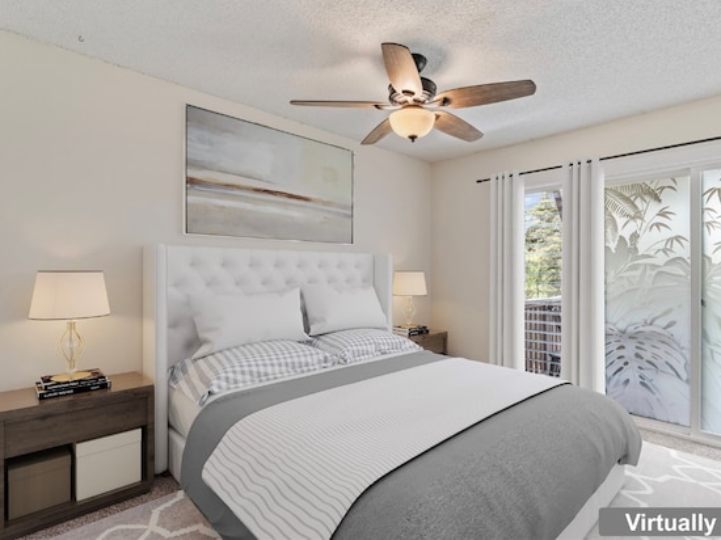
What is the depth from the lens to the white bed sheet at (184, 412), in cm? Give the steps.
Opposite edges: (189, 397), (172, 428)
True span across the view: about 19.8 cm
Span in the image = sqrt((189 - 172)^2 + (428 - 397)^2) = 35 px
Focal length: about 410 px
Depth = focal length * true span / span in the image = 410 * 19.8 / 35 = 231.9 cm
